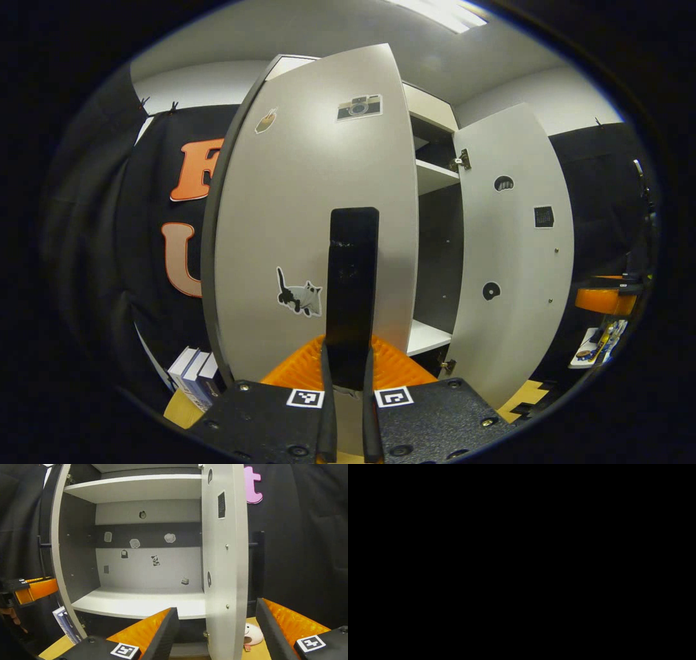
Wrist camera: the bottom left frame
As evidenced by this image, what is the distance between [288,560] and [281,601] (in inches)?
12.99

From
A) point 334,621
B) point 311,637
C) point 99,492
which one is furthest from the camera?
point 334,621

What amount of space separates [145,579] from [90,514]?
1.380 ft

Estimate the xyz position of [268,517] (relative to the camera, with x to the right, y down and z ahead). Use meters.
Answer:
(0.558, -0.293, 0.801)

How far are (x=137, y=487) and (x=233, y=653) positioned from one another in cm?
53.2

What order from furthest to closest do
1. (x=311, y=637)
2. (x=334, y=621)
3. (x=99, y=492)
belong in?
1. (x=334, y=621)
2. (x=99, y=492)
3. (x=311, y=637)

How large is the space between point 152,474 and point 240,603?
0.693m

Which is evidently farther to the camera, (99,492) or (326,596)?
(326,596)

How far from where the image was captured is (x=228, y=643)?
232 mm

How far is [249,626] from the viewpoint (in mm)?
661

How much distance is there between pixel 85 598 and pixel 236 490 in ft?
2.197

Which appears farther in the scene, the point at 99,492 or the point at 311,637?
the point at 99,492

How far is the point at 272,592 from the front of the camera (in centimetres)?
88.7

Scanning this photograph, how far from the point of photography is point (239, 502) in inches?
6.27

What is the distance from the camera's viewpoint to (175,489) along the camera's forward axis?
1.568 feet

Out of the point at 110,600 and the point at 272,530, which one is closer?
the point at 110,600

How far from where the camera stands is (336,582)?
1.992 ft

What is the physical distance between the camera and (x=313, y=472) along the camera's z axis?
591 mm

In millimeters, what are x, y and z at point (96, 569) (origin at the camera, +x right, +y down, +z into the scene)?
(-378, 52, 723)

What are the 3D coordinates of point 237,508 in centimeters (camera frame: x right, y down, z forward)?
(7.0, -6.8, 16.1)

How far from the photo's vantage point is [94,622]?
0.600 m

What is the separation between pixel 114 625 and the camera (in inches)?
25.51

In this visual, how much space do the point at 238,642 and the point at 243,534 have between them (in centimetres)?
17.6
